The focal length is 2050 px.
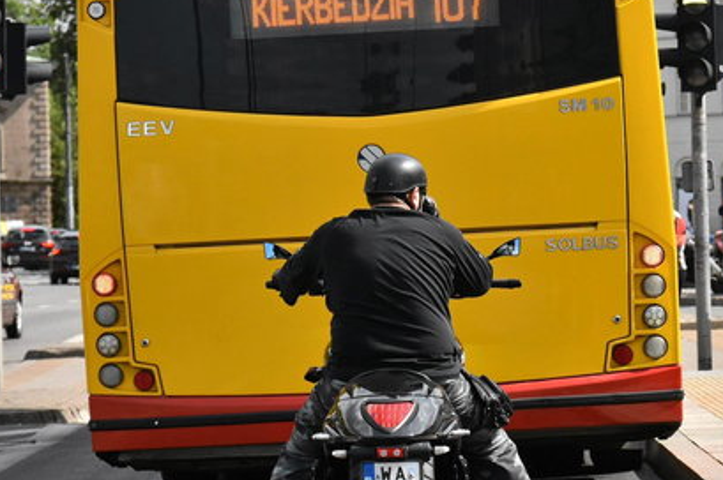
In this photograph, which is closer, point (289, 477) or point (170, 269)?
point (289, 477)

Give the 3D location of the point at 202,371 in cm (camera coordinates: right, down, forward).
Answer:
(-74, 61, 953)

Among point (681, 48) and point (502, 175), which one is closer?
point (502, 175)

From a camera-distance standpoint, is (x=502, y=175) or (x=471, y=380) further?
(x=502, y=175)

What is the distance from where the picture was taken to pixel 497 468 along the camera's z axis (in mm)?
7887

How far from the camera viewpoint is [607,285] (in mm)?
9526

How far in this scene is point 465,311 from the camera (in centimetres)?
955

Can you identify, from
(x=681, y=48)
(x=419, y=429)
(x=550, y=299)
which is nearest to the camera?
(x=419, y=429)

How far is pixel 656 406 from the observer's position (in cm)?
951

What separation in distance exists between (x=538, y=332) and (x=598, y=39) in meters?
1.42

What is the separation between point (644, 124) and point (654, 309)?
87 cm

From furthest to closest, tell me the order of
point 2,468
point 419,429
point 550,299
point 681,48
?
1. point 681,48
2. point 2,468
3. point 550,299
4. point 419,429

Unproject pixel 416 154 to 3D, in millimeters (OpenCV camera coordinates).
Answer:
(255, -399, 9521)

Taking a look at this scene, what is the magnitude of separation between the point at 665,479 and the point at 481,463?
3.66 meters

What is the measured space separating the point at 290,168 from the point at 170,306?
33.5 inches

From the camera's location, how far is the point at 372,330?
7.55m

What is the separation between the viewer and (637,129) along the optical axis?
957 centimetres

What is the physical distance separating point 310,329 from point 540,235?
115 centimetres

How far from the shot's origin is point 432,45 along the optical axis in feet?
31.8

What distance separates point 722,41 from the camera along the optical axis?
16483 mm

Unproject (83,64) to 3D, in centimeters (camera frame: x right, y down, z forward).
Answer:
(-129, -82, 956)

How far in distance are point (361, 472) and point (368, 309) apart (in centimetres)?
63

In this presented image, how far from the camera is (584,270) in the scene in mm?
9514
